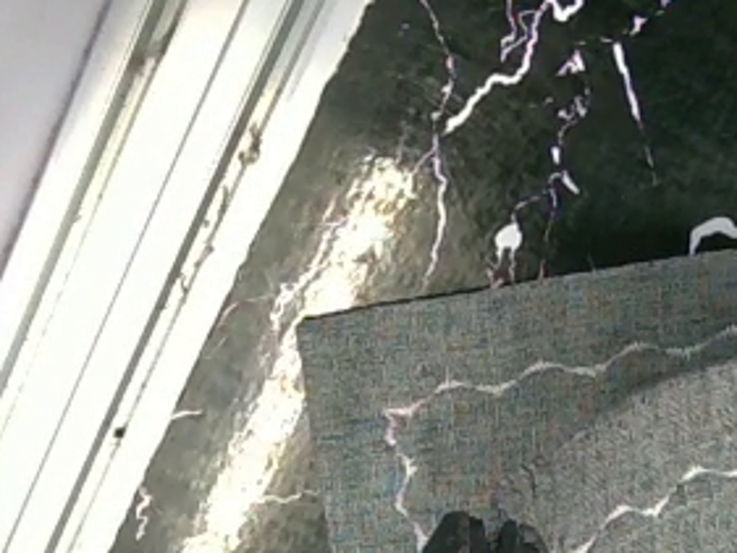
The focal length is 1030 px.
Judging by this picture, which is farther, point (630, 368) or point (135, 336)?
point (135, 336)

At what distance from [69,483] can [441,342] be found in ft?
0.347

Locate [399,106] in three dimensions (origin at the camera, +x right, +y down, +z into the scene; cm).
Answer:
(0.8, -3.8, 24.1)

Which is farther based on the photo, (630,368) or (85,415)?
(85,415)

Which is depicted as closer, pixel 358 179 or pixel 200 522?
pixel 358 179

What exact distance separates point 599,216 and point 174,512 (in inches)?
5.17

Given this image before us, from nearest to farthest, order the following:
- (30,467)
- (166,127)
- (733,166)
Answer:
(733,166) < (166,127) < (30,467)

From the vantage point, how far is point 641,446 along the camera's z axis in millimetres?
237

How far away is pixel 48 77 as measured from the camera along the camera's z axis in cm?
24.8

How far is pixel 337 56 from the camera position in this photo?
0.242 metres

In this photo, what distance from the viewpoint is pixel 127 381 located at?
264 millimetres

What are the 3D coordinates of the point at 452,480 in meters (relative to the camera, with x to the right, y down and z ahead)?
(0.020, 0.050, 0.244)

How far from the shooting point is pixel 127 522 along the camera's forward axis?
0.270m

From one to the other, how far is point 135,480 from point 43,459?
0.080 feet

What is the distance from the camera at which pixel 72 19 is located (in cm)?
24.5

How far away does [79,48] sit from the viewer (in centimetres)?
24.9

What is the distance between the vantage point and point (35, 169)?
25.6 cm

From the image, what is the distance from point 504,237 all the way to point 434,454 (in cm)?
5.5

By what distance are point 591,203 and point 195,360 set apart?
0.340 feet

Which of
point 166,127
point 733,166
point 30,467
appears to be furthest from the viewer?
point 30,467

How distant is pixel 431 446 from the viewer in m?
0.244

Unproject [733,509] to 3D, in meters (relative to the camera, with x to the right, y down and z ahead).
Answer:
(0.089, 0.057, 0.236)
